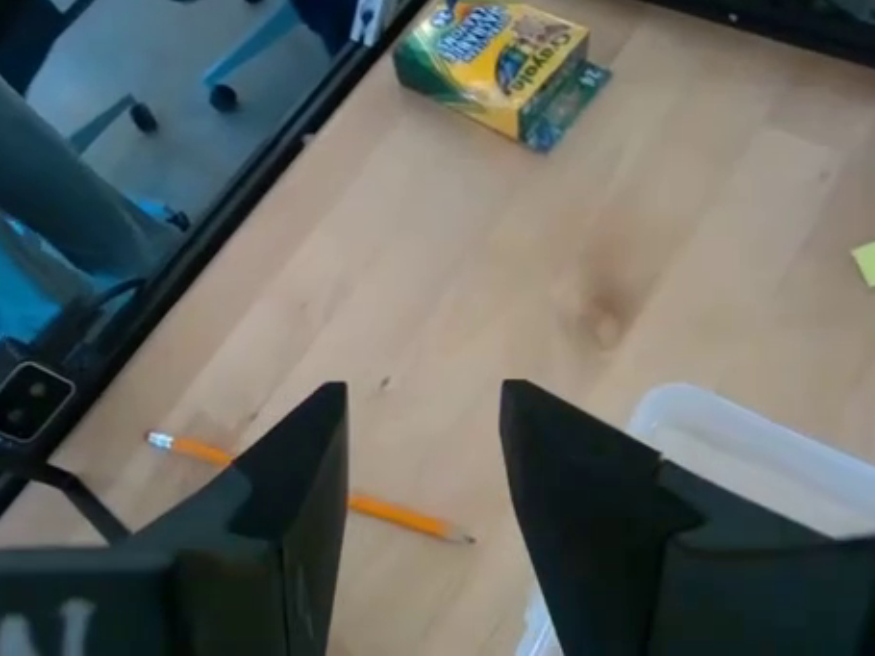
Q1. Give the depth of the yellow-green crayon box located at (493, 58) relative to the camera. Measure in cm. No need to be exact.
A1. Around 37 cm.

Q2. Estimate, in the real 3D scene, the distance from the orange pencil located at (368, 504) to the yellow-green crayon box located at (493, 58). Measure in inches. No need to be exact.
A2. Somewhere around 11 in.

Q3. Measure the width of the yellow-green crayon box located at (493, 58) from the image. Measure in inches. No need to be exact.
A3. Roughly 3 in.

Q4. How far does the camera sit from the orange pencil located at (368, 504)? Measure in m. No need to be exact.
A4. 0.31 m, roughly.

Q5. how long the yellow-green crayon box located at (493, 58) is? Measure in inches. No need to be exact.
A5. That's around 5 in.

